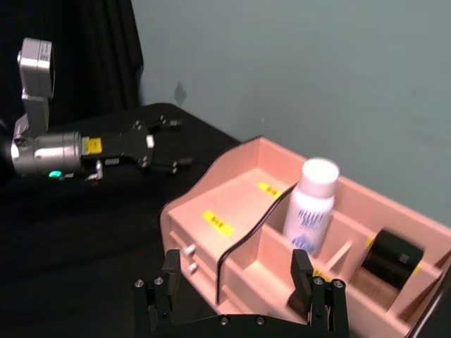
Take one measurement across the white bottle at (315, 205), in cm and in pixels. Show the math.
Real size ≈ 4.0 cm
Edges: (290, 199), (331, 210)
Size in pixels = √((331 - 290)² + (210 - 199)²) = 42 px
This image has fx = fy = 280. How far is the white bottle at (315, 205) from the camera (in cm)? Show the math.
Depth = focal length · real size / size in pixels = 280 · 4.0 / 42 = 26.7 cm
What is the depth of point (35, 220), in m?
0.45
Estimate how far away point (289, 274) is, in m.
0.31
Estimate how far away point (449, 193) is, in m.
0.40
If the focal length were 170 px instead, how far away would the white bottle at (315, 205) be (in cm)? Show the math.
Depth = focal length · real size / size in pixels = 170 · 4.0 / 42 = 16.2 cm
